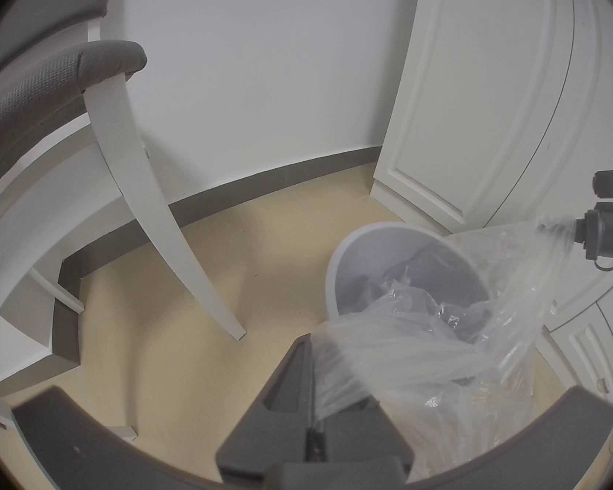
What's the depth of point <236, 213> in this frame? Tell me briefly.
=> 60.3cm, roughly.
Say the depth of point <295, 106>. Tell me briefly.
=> Approximately 50.4cm.
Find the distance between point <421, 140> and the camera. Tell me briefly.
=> 44.2cm.
